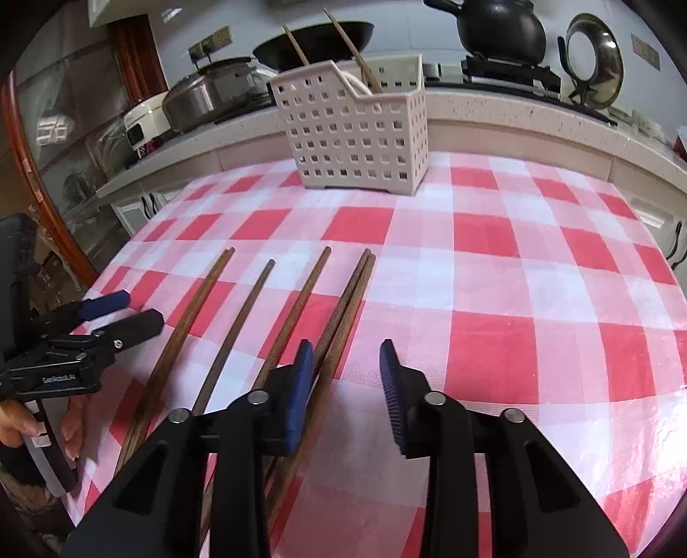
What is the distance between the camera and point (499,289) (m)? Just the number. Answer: 0.16
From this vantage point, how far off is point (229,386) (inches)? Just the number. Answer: 6
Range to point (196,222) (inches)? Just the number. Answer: 13
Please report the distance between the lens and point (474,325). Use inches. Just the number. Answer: 6
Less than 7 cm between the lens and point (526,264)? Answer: No.
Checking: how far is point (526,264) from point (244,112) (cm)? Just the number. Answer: 56
